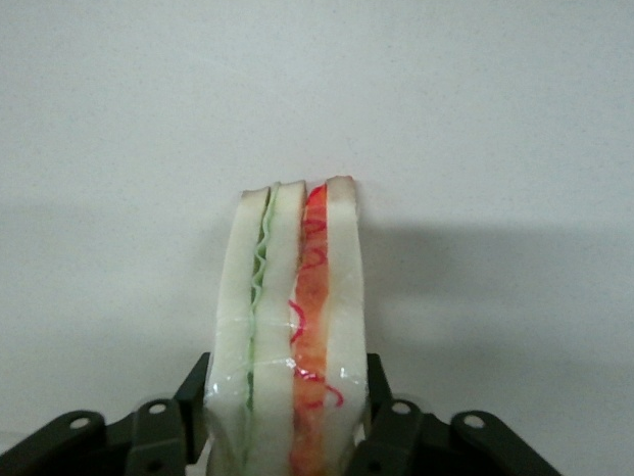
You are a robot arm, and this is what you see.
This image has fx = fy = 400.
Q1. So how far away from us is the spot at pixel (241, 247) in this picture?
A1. Approximately 140 mm.

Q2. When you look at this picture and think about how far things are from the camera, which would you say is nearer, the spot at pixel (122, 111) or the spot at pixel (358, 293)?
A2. That's the spot at pixel (358, 293).

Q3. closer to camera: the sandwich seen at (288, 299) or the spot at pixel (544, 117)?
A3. the sandwich seen at (288, 299)

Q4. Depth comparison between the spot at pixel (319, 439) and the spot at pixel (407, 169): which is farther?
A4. The spot at pixel (407, 169) is further.

